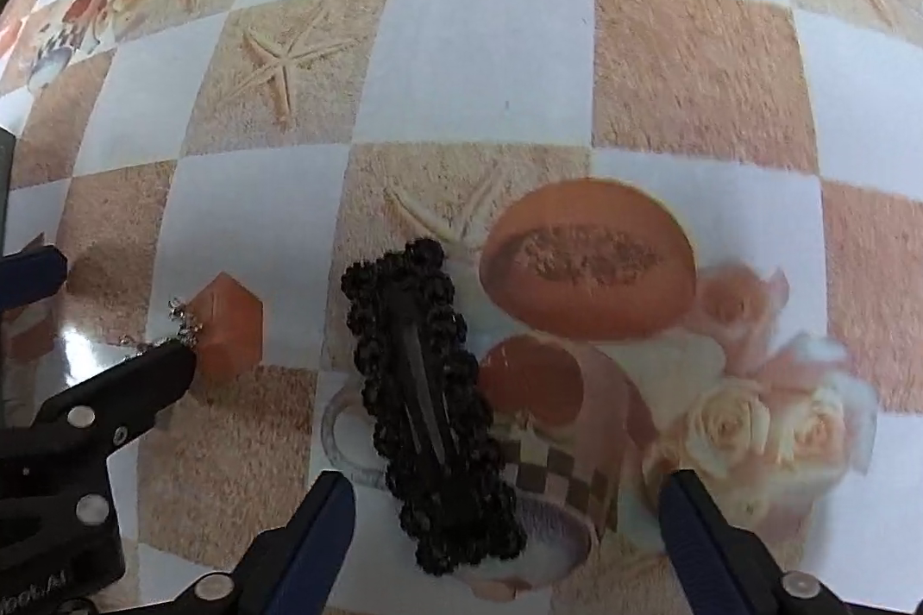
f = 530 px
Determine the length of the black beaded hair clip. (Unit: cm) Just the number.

8.0

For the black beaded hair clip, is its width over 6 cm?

nope

